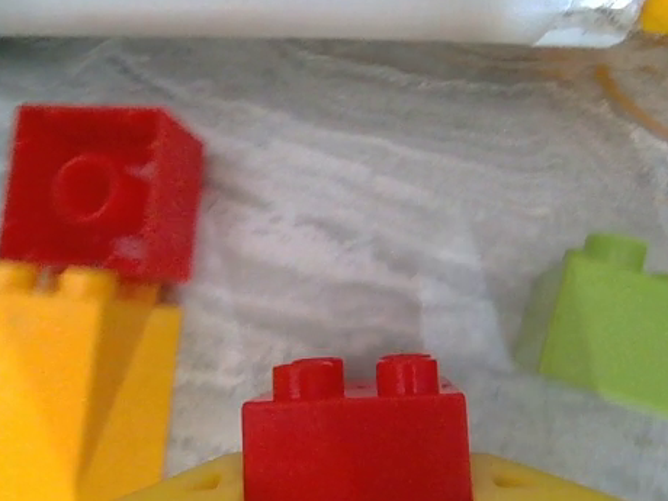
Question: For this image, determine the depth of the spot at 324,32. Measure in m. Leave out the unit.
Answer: 0.100

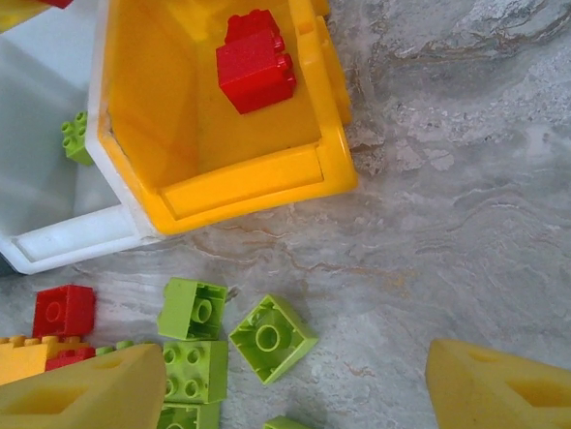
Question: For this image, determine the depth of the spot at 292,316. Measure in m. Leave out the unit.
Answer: 0.192

